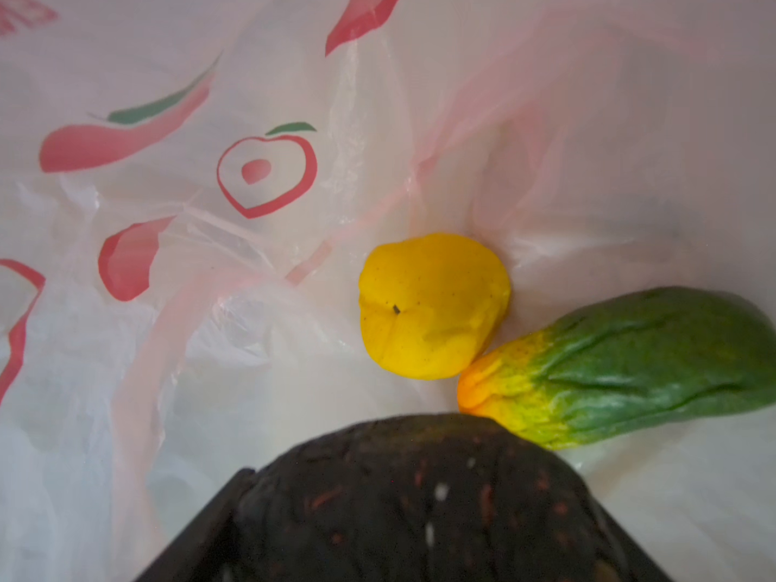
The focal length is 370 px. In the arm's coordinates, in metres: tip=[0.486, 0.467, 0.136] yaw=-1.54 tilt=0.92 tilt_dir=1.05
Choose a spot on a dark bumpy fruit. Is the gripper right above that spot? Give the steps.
Dark bumpy fruit: at (414, 486)
Spot straight below the gripper: (551, 403)
Gap right in the picture ≈ 0.020 m (measured in the arm's xy plane; from this camera angle, the point appears left of the landing spot)
Gap up in the picture ≈ 0.014 m (measured in the arm's xy plane; from this camera angle, the point appears below the landing spot)
Picture right, in the arm's axes = (cos(yaw), sin(yaw)) = (cos(-1.54), sin(-1.54)) = (0.031, -1.000)
Picture up, in the arm's axes = (-sin(yaw), cos(yaw)) = (1.000, 0.031)
Move = gap right * picture right + gap up * picture up = 0.020 * (0.031, -1.000) + 0.014 * (1.000, 0.031) = (0.015, -0.020) m
Target = tip + move = (0.486, 0.467) + (0.015, -0.020) = (0.501, 0.447) m
Distance to move = sqrt(0.015^2 + (-0.020)^2) = 0.025 m
Lined up (within 0.02 m)? 0.025 >= 0.02, so no
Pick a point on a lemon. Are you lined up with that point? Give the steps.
Lemon: at (432, 306)
Spot straight below the gripper: (551, 403)
Gap right in the picture ≈ -0.051 m
Gap up in the picture ≈ 0.034 m
Picture right, in the arm's axes = (cos(yaw), sin(yaw)) = (cos(-1.54), sin(-1.54)) = (0.031, -1.000)
Picture up, in the arm's axes = (-sin(yaw), cos(yaw)) = (1.000, 0.031)
Move = gap right * picture right + gap up * picture up = -0.051 * (0.031, -1.000) + 0.034 * (1.000, 0.031) = (0.032, 0.052) m
Target = tip + move = (0.486, 0.467) + (0.032, 0.052) = (0.518, 0.519) m
Distance to move = sqrt(0.032^2 + 0.052^2) = 0.061 m
Lined up (within 0.02 m)? 0.061 >= 0.02, so no
